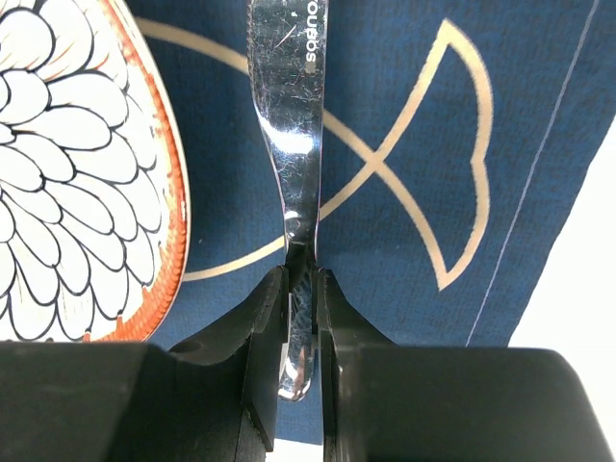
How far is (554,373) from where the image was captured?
0.106ft

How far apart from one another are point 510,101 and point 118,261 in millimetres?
158

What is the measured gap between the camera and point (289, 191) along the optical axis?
13.3cm

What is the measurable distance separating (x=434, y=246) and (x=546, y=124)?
59 mm

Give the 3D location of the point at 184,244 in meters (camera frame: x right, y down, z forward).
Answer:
(-0.041, 0.005, 0.117)

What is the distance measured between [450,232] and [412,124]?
4.7cm

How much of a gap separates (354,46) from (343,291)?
100 millimetres

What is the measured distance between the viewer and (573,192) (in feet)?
0.45

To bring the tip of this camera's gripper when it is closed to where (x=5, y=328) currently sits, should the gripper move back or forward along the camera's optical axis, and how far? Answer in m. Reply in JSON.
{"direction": "forward", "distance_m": 0.020}

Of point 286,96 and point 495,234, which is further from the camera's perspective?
point 495,234

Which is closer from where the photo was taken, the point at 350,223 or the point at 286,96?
the point at 286,96

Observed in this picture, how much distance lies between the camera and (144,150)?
0.12 meters

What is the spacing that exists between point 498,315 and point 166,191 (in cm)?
14.8

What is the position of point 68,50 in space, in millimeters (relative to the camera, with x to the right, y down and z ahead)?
(-78, -56, 117)

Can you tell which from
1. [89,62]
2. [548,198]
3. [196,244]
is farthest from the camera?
[196,244]

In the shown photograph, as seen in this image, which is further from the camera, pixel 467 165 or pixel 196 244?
pixel 196 244

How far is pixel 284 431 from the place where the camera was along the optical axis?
0.745ft

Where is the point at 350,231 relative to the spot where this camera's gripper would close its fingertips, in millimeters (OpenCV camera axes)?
(20, -18, 5)

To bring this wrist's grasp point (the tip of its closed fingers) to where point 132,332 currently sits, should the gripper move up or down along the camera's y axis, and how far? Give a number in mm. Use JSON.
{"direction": "down", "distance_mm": 22}

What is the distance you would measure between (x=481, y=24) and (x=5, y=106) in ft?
0.53

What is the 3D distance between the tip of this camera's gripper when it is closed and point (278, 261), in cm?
2.0

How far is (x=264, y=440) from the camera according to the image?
89 mm

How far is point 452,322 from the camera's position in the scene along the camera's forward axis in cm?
17.4

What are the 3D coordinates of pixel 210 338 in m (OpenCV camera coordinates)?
(-0.023, 0.023, 0.080)

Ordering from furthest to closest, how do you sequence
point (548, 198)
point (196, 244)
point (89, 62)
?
1. point (196, 244)
2. point (548, 198)
3. point (89, 62)

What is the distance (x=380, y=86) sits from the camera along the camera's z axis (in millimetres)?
125

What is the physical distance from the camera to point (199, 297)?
179 mm
